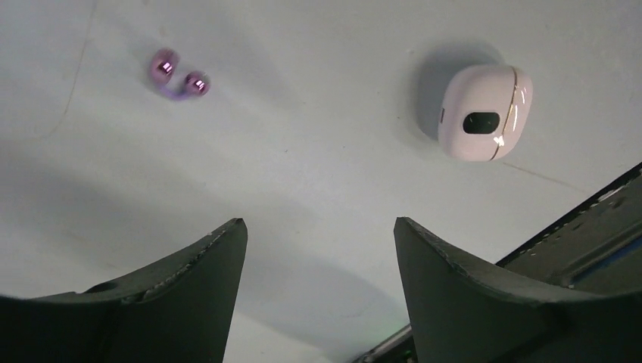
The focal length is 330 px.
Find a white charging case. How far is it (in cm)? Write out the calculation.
Pixel: (489, 91)
Endpoints: (476, 160), (493, 65)
Apparent span = √((493 − 476)² + (160 − 65)²) = 97 px
Physical span ≈ 5.1 cm
Depth = focal length × physical span / apparent span = 330 × 5.1 / 97 = 17.4 cm
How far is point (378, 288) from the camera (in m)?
0.269
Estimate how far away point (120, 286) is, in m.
0.072
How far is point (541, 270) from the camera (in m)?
0.262
